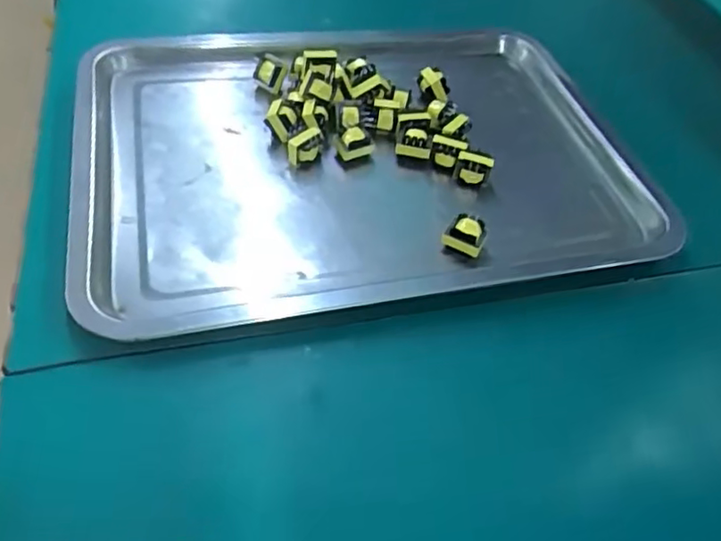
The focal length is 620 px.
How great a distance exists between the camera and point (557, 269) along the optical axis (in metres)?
0.37

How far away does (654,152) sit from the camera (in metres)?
1.54

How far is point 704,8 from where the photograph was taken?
125.0cm

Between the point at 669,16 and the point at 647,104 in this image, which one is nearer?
the point at 669,16

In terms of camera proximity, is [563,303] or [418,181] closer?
[563,303]

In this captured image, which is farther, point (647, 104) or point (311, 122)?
point (647, 104)

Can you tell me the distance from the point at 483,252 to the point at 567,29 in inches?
46.88

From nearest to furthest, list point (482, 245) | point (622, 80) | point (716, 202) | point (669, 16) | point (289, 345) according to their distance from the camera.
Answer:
point (289, 345)
point (482, 245)
point (669, 16)
point (622, 80)
point (716, 202)

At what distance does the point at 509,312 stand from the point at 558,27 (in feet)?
4.00

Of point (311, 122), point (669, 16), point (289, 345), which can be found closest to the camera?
point (289, 345)

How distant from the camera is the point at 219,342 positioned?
13.32 inches

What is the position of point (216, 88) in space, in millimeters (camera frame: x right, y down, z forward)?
(-113, -142, 483)

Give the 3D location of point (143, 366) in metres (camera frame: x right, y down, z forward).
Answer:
(-0.117, 0.052, 0.334)

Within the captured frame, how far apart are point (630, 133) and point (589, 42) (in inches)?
11.00

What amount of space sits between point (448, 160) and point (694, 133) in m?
1.31

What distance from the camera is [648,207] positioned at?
1.372 ft

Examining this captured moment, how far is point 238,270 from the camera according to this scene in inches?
14.65

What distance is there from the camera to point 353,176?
0.44 meters

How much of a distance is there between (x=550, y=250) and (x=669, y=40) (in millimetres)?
1182

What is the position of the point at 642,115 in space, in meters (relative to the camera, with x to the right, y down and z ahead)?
(0.688, -0.377, 1.504)

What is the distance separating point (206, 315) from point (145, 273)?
0.06 m

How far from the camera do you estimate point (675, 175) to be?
1563 millimetres

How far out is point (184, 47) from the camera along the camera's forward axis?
1.606ft
